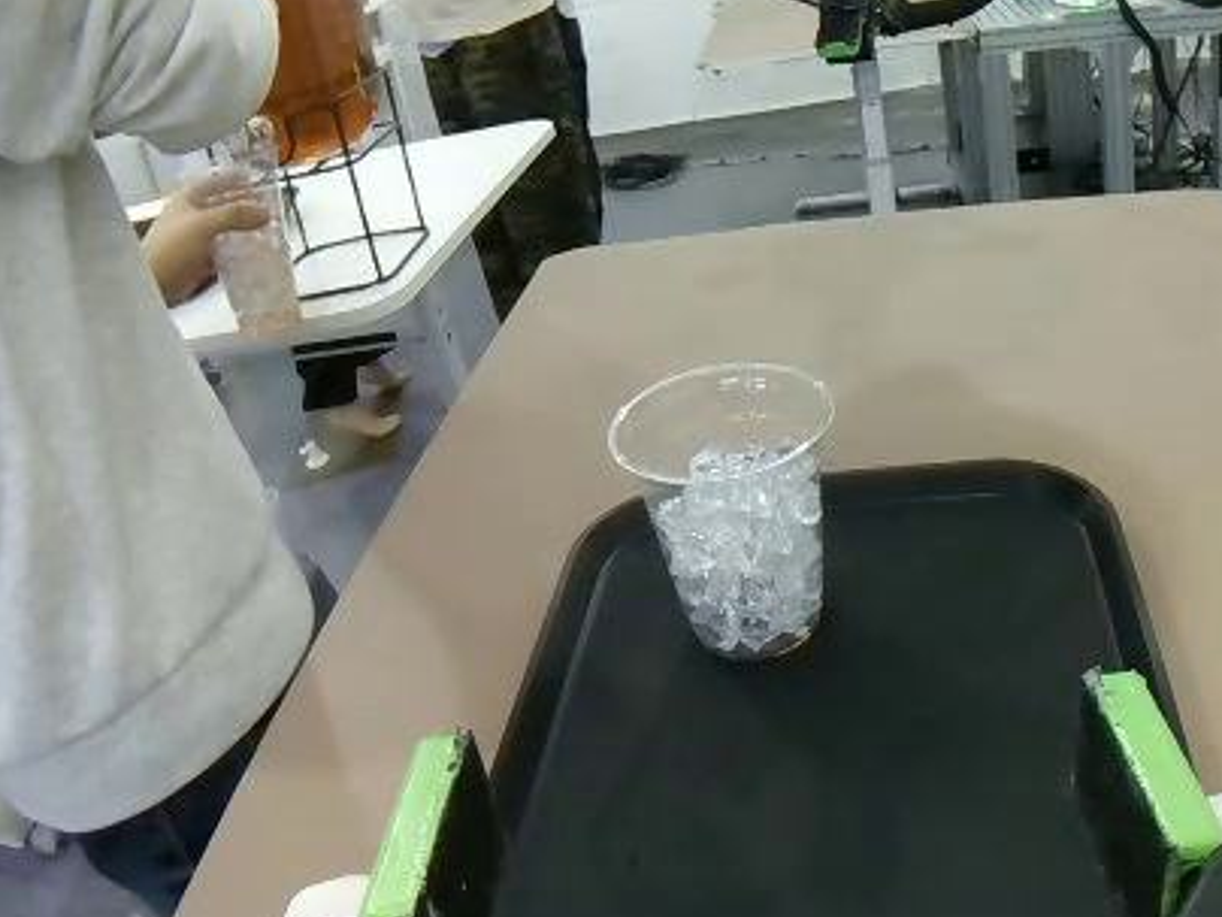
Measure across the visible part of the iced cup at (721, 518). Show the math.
Physical size ≈ 12.5 cm
Opposite edges: (721, 364), (721, 652)
Size in the image = 652 - 364 = 288 px
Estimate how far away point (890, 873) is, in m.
0.36
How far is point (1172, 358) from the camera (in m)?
0.65
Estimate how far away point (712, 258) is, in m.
0.87
